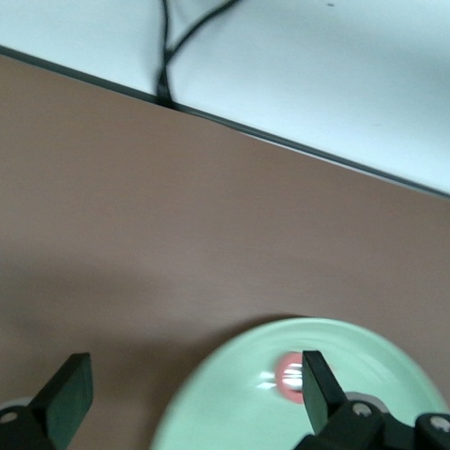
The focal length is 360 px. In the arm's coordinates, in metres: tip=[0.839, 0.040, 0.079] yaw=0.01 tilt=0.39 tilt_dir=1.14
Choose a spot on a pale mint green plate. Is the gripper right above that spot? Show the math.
Pale mint green plate: pixel (230, 407)
Where the gripper would land: (183, 344)
Gap right in the picture ≈ 0.029 m
Gap up in the picture ≈ -0.038 m
Picture right, in the arm's axes = (cos(yaw), sin(yaw)) = (cos(0.01), sin(0.01)) = (1.000, 0.010)
Picture up, in the arm's axes = (-sin(yaw), cos(yaw)) = (-0.010, 1.000)
Move = gap right × picture right + gap up × picture up = 0.029 × (1.000, 0.010) + (-0.038) × (-0.010, 1.000) = (0.029, -0.038) m
Target = tip + move = (0.839, 0.040) + (0.029, -0.038) = (0.868, 0.002) m
Length of the move = √(0.029² + (-0.038)²) = 0.048 m
Lined up (within 0.02 m)? 0.048 ≥ 0.02, so no
